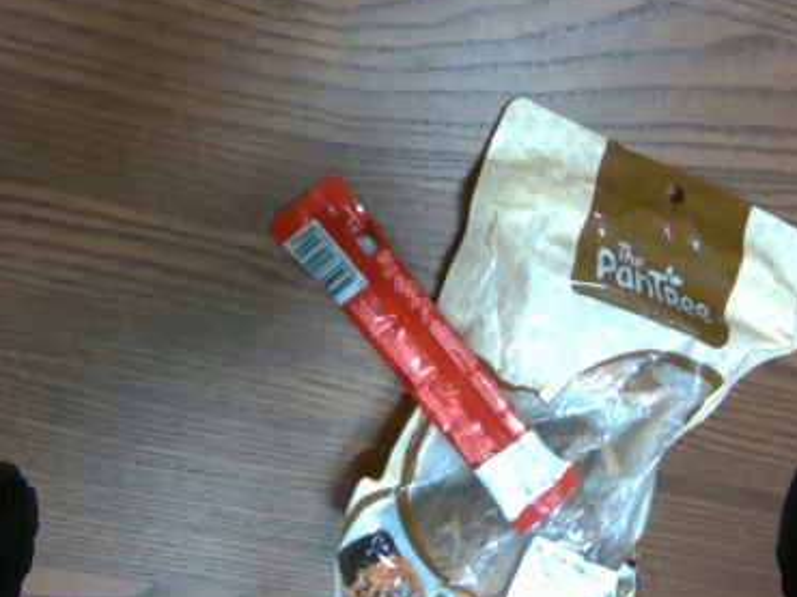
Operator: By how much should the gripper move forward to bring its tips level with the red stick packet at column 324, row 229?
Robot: 6.7 inches.
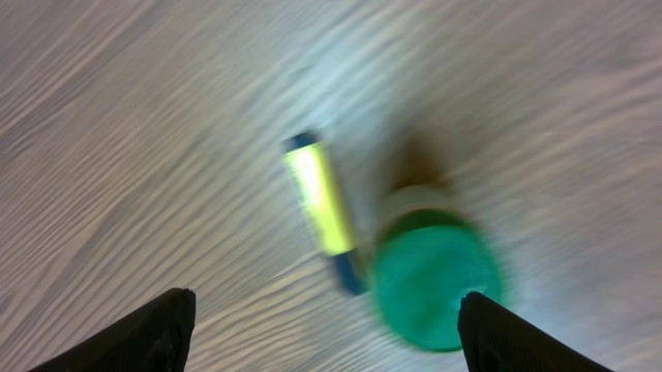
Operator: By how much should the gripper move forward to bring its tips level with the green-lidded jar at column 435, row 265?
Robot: 2.1 inches.
